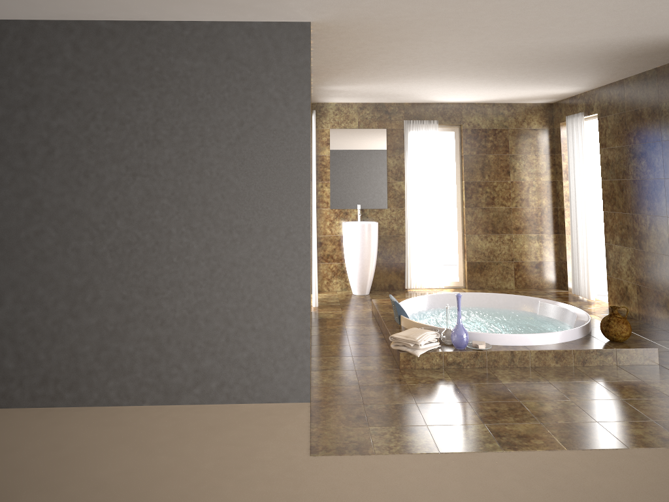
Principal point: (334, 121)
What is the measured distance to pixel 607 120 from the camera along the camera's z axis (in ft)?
20.9

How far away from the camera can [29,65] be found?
3.79 metres

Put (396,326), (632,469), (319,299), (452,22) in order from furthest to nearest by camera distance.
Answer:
(319,299) > (396,326) > (452,22) > (632,469)

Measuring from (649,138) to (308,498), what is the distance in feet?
15.4

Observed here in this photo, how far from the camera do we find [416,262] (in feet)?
24.6

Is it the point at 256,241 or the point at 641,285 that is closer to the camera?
the point at 256,241

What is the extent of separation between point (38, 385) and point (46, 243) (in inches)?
34.6

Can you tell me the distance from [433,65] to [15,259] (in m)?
3.72

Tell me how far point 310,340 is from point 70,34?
2.59 meters

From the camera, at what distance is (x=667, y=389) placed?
12.5 feet

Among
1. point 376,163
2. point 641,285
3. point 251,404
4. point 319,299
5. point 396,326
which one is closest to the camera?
point 251,404

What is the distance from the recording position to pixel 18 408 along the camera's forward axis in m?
3.54

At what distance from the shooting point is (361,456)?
9.48ft

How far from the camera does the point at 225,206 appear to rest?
3730mm

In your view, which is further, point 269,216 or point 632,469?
point 269,216

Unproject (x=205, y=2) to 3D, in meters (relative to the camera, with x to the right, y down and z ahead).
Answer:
(-0.79, -0.73, 3.47)

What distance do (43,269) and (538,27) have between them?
3745 millimetres

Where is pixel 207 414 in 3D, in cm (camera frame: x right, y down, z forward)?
(-77, 178, 343)

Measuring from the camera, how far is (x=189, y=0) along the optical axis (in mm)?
3446

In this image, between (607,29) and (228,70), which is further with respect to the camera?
(607,29)

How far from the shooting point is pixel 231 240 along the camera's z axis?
371cm

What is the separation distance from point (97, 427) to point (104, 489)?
2.39ft

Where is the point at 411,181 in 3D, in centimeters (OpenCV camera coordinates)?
(104, 81, 761)
